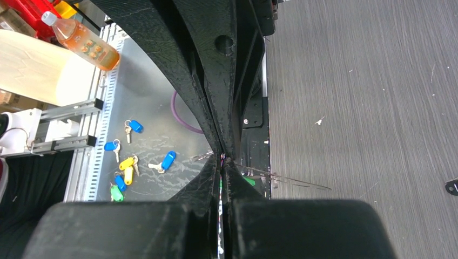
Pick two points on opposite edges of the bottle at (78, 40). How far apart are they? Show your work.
True span ~ 7.3 cm
Opposite edges: (71, 50), (88, 28)
Span in pixels = sqrt((88 - 71)**2 + (50 - 28)**2) = 28 px
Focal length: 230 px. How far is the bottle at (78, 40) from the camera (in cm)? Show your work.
Distance = focal length * true span / span in pixels = 230 * 7.3 / 28 = 60.0 cm
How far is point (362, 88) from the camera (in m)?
0.443
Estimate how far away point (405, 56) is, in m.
0.431
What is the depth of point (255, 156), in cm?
48.4
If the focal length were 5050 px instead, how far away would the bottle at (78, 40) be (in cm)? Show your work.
Distance = focal length * true span / span in pixels = 5050 * 7.3 / 28 = 1316.6 cm
